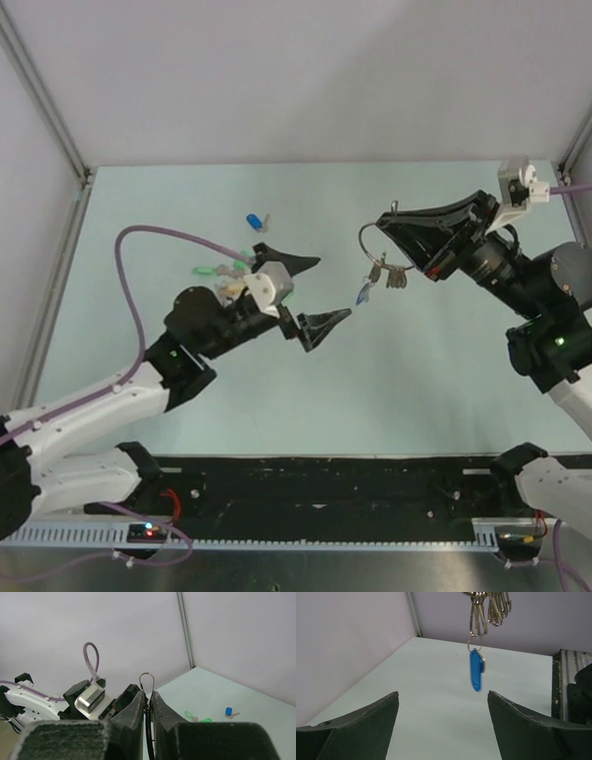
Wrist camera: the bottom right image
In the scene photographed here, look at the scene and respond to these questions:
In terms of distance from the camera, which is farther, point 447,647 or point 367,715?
point 447,647

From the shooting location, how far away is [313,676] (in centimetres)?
49.8

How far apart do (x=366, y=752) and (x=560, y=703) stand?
0.535 meters

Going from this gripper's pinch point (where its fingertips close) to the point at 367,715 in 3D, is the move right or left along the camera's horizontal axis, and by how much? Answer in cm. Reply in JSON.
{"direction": "left", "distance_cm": 4.4}

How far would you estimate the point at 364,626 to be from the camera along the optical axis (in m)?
0.617

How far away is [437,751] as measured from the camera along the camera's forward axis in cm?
38.5

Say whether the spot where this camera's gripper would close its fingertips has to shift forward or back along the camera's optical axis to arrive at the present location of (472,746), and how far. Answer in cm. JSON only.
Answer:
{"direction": "forward", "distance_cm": 23.3}

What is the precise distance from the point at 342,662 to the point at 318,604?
201mm

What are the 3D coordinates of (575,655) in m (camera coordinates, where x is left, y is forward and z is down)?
(-0.516, 0.590, -0.083)

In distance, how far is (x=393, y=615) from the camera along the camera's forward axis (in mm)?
736

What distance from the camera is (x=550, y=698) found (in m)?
0.460

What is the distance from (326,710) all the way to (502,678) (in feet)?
2.127

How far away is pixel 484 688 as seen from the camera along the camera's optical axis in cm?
52.3

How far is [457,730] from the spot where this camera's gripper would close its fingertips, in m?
0.303

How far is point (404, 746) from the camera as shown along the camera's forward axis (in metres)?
0.405

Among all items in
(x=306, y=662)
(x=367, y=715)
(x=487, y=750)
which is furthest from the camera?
(x=306, y=662)

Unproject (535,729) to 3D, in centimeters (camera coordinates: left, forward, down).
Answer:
(-4.3, 7.1, 2.5)

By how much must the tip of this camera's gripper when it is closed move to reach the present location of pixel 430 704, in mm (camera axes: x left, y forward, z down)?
(48, 352, 74)

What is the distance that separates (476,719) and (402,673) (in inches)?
14.36

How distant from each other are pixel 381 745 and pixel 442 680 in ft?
1.552

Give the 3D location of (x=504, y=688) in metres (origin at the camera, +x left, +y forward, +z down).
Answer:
(-0.202, 0.510, 0.043)

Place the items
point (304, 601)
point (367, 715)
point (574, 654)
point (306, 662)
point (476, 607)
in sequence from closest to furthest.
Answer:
point (367, 715)
point (476, 607)
point (304, 601)
point (306, 662)
point (574, 654)

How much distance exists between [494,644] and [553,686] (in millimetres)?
334

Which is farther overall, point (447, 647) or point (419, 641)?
point (419, 641)

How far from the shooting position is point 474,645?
2.428ft

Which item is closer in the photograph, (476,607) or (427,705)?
(476,607)

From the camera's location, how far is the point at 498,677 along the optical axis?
0.553 metres
